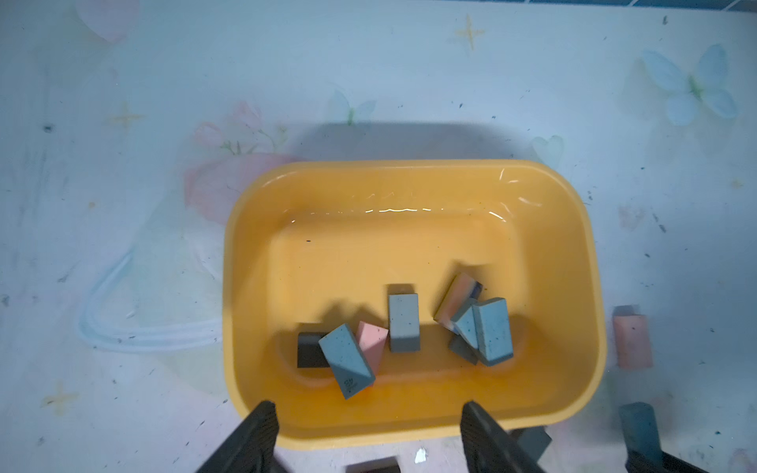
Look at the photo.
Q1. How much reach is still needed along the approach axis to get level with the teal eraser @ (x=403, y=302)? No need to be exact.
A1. 4 in

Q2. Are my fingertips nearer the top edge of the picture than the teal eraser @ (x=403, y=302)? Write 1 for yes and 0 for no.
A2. 0

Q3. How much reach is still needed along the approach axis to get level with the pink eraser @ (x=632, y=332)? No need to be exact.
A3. 5 in

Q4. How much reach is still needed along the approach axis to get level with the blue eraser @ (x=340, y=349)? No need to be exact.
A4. 3 in

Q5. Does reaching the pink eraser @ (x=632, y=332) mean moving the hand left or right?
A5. right

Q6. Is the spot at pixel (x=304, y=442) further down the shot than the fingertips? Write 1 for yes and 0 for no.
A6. 1

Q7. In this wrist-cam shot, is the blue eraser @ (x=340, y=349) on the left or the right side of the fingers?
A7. left

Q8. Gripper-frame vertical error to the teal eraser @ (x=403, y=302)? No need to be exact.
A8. 2 in down

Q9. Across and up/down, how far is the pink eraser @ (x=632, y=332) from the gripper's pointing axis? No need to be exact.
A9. 9 in to the right, 3 in down

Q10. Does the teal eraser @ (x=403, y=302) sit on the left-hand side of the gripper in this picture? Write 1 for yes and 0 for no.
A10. 0

